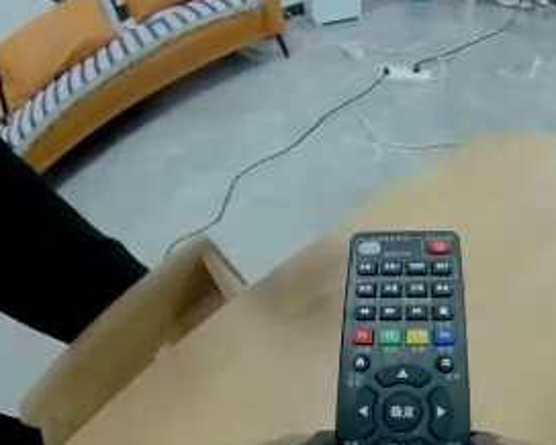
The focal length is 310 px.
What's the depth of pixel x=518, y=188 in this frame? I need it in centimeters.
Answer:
Around 27.2 cm.
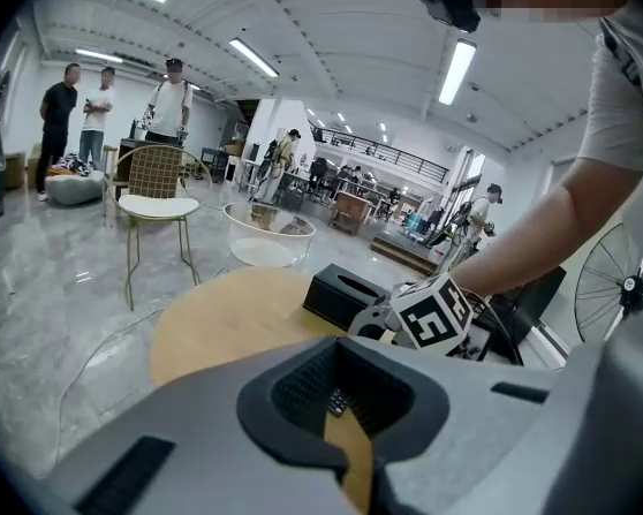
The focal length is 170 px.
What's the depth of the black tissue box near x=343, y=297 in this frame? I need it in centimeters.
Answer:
Around 38.0 cm.
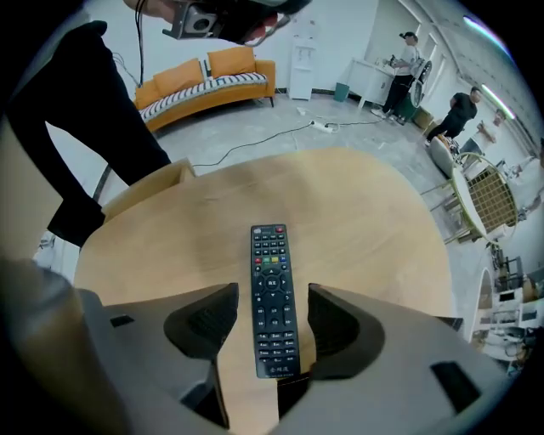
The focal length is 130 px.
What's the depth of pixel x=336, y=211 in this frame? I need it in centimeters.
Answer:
Around 17.3 cm.
